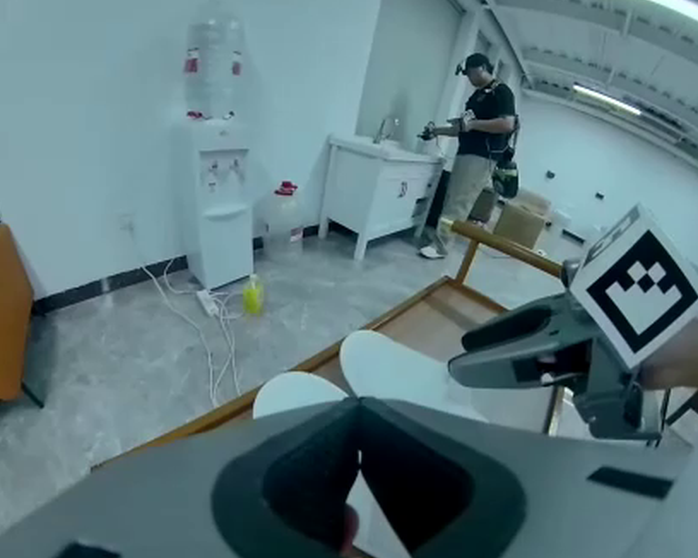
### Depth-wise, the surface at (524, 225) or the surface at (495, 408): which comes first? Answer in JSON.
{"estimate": "surface at (495, 408)"}

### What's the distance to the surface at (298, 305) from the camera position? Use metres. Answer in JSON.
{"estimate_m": 1.38}

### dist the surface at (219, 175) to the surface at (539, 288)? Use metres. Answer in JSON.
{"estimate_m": 2.71}

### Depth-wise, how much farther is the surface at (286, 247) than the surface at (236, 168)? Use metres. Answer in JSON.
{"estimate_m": 0.56}

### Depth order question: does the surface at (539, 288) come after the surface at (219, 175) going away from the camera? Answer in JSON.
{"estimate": true}

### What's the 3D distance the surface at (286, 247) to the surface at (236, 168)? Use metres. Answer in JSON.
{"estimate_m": 0.65}

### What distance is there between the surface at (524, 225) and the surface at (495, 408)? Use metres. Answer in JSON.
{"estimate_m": 3.28}

